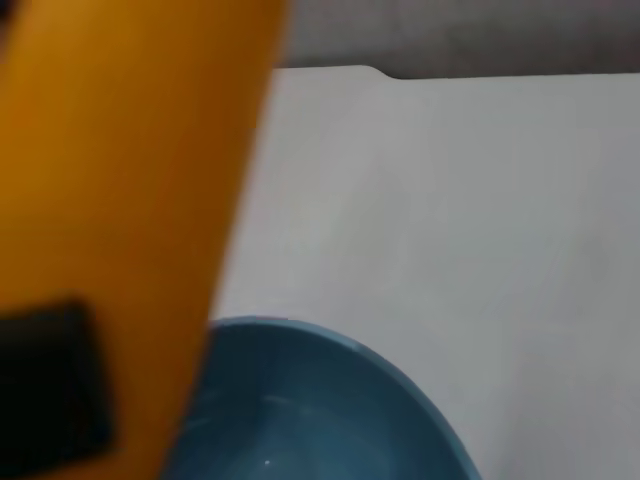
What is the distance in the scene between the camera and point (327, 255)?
410mm

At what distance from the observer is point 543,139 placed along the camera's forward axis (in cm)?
40.6

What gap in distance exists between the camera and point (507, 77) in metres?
0.47

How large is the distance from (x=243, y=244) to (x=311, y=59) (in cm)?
24.3

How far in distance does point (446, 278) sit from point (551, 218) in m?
0.07

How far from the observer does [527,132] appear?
0.42m

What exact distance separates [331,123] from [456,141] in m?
0.13

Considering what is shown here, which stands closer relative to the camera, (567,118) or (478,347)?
(478,347)

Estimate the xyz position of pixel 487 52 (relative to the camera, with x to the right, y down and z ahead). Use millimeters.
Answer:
(132, -156, 502)

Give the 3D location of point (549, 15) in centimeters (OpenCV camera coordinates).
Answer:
(16.3, -16.6, 44.8)

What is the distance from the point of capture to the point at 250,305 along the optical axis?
0.41 meters

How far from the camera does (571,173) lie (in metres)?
0.38

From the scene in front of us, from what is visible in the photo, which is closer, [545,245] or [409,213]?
[545,245]

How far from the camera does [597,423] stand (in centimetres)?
26.8

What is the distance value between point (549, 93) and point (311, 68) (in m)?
0.25

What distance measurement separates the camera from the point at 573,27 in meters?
0.45
